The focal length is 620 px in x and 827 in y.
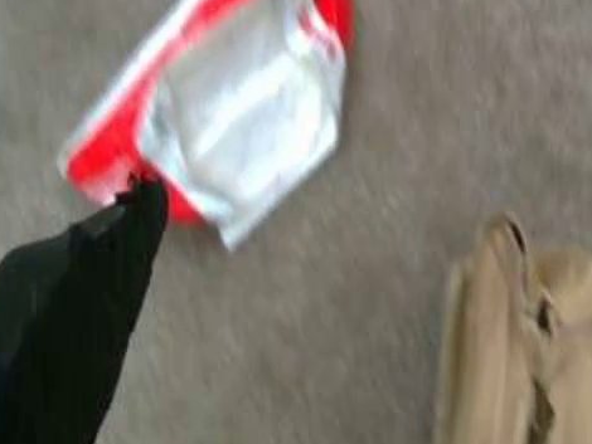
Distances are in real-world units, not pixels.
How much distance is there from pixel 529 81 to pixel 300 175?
0.421 feet

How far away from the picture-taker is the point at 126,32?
1.166 feet

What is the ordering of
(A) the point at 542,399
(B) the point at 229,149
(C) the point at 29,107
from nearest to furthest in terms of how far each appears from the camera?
(A) the point at 542,399
(B) the point at 229,149
(C) the point at 29,107

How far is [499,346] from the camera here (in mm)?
227

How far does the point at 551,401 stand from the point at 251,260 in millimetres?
151

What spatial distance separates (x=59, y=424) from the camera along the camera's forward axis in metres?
0.089

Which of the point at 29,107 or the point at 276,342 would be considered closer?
the point at 276,342

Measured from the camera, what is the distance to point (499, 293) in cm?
22.9

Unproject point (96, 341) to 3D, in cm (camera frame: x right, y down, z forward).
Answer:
(-3.0, 1.4, 9.9)

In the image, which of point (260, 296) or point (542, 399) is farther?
point (260, 296)

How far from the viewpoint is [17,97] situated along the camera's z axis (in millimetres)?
354

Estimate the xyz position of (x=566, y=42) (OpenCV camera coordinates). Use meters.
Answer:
(0.148, -0.074, 0.318)

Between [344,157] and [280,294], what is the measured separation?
63mm

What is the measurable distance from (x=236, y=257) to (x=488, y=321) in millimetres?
134

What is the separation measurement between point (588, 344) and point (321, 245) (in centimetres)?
13.2

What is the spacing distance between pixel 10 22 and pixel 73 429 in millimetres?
323

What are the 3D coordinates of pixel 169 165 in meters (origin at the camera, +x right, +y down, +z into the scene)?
(-0.054, -0.019, 0.280)

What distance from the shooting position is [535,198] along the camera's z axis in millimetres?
299

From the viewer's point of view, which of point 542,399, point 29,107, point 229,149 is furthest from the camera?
point 29,107

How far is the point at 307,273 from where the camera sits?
306 millimetres

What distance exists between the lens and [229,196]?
301 mm

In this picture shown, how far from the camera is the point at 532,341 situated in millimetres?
227

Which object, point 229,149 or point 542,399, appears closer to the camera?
point 542,399
